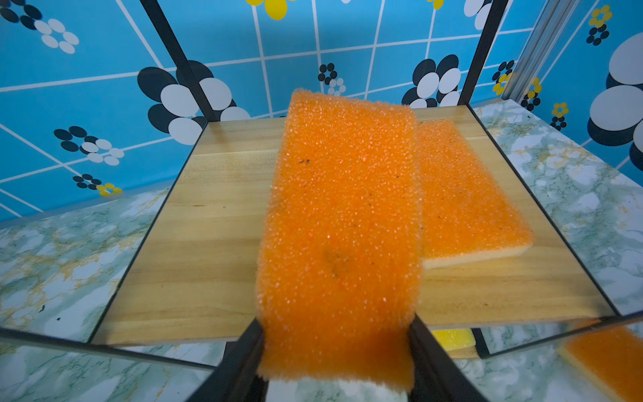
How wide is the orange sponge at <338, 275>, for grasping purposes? 62 millimeters
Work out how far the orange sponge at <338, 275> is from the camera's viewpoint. 83 millimeters
